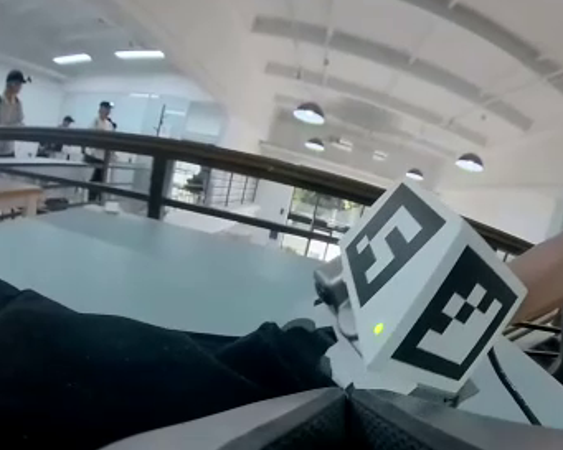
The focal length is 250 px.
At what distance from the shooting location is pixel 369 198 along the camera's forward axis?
2.961 feet

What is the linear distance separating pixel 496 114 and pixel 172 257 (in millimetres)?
5891

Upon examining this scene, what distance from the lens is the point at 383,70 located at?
163.17 inches

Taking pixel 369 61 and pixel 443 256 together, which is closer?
pixel 443 256

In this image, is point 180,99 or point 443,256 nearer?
point 443,256

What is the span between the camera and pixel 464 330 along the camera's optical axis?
7.7 centimetres

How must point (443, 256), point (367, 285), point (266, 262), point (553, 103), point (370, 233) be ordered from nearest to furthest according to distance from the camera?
point (443, 256)
point (367, 285)
point (370, 233)
point (266, 262)
point (553, 103)

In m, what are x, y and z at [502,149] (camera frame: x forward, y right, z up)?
(4.306, 4.886, 1.997)

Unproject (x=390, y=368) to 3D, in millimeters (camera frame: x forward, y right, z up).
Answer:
(77, 39, -54)

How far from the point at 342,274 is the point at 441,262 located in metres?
0.07

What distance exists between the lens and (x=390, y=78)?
428.9 cm

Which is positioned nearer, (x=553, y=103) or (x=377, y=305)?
(x=377, y=305)

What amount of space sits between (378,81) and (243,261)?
530.5cm

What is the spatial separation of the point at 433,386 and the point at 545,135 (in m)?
6.18

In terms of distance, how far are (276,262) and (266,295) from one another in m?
0.20

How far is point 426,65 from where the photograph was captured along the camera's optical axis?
357.1 centimetres

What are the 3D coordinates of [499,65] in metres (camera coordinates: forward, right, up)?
(2.673, 3.106, 2.684)

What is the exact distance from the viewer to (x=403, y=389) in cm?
9.1

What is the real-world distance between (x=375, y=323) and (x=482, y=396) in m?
0.31

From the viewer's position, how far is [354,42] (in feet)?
12.46

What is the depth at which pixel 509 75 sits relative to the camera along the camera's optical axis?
106.82 inches

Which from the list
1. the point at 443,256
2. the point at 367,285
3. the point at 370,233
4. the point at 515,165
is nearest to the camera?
the point at 443,256

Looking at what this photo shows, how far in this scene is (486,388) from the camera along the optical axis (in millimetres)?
220
